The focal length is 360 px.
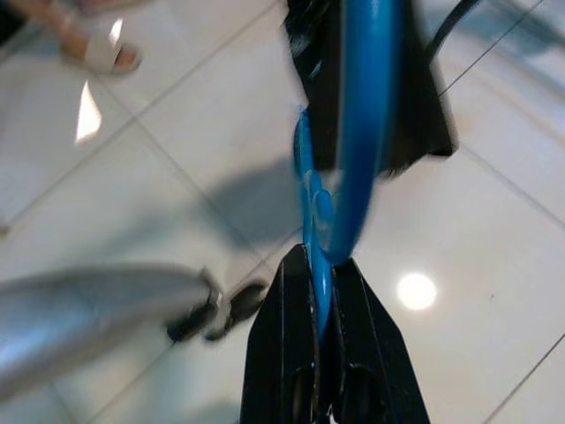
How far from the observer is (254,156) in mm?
889

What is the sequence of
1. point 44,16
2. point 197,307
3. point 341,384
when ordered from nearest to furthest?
point 341,384, point 197,307, point 44,16

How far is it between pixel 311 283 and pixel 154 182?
2.896ft

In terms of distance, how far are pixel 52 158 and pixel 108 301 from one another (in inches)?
30.54

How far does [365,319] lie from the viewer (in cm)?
7.4

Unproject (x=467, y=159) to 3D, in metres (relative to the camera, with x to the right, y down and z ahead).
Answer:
(0.427, -0.110, 0.825)

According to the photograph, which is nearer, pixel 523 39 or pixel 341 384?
pixel 341 384

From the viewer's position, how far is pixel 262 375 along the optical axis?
0.067 meters

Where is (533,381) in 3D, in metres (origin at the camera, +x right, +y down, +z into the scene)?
(0.481, 0.331, 0.688)

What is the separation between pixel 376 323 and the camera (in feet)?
0.240

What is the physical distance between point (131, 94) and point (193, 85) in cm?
17.3

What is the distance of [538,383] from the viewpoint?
68.5 cm

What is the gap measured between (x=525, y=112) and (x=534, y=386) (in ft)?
1.930

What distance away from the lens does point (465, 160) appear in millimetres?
824

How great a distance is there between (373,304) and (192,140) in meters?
0.899

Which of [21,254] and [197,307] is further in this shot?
[21,254]

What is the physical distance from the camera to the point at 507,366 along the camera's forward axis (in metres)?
0.700

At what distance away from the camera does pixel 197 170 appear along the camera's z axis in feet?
2.934

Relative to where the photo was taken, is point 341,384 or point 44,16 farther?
point 44,16

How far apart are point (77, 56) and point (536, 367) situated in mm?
1264

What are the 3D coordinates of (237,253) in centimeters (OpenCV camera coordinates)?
(-10.0, 10.5, 83.2)

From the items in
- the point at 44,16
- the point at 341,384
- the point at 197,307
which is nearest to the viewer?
the point at 341,384

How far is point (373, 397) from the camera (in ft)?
0.212
